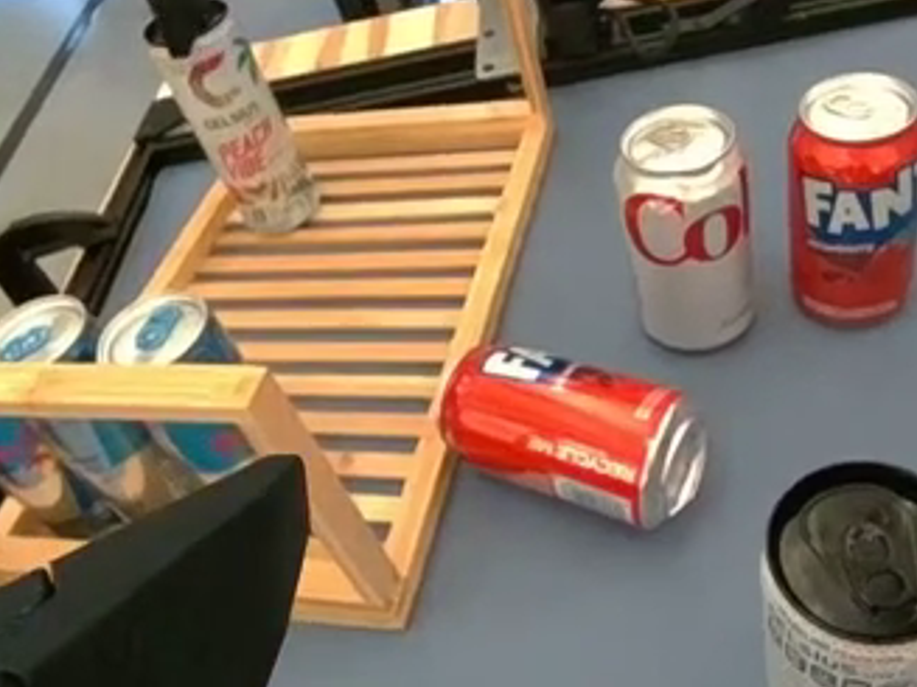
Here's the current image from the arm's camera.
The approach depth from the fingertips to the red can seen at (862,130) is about 32.1 centimeters.
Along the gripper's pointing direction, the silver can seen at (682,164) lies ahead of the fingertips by 32.4 centimeters.
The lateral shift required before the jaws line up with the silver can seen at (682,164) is 5.3 centimeters to the right.
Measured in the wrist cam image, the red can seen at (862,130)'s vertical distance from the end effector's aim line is 0.3 centimeters up.
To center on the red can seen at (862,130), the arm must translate right.
